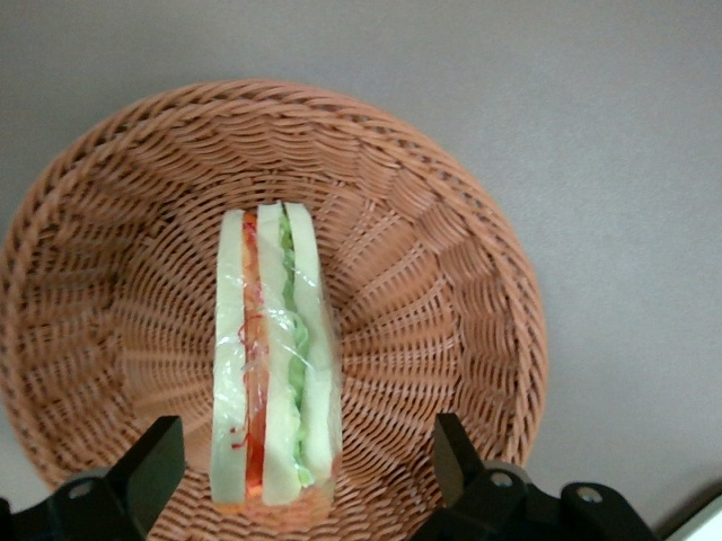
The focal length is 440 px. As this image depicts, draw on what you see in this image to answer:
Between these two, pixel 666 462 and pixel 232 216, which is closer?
pixel 232 216

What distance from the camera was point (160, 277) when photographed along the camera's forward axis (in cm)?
26.3

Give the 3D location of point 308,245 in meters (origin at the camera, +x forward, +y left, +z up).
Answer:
(0.218, 0.028, 0.016)

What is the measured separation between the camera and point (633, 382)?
10.78 inches

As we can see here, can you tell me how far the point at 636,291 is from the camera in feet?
0.852

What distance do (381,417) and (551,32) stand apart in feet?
0.783

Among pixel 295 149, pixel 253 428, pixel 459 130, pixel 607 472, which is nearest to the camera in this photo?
pixel 253 428

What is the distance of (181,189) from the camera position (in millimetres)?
246

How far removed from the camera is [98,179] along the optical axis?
8.43 inches

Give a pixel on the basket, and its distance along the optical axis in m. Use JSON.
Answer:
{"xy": [473, 281], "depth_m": 0.233}

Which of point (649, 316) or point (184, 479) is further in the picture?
point (184, 479)

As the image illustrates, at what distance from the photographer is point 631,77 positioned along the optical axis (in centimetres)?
23.2

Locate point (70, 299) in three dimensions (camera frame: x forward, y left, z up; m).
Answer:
(0.249, 0.169, -0.013)

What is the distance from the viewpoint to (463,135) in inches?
9.63

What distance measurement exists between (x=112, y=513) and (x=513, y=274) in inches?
7.06

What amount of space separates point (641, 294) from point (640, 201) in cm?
5.6

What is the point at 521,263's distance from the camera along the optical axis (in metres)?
0.207

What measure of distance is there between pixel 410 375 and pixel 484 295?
72 mm
